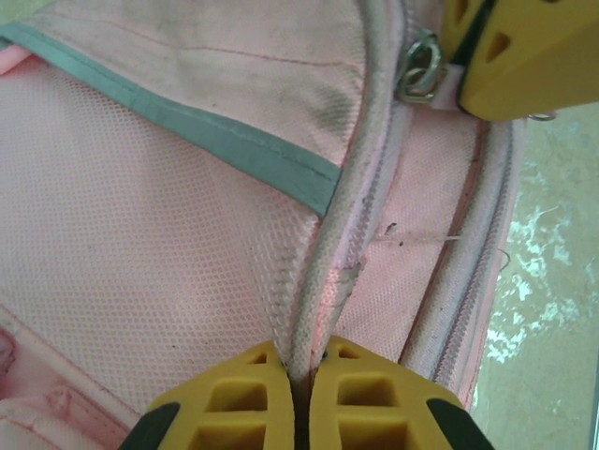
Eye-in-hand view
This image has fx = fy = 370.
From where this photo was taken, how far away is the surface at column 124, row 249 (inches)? Approximately 4.9 inches.
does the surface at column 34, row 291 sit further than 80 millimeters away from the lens yep
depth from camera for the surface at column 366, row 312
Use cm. Roughly 12.5 centimeters from the viewpoint.
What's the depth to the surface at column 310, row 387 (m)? 0.069 meters or so.
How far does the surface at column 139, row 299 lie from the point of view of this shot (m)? Depth: 0.118 meters.
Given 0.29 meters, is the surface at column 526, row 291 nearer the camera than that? yep
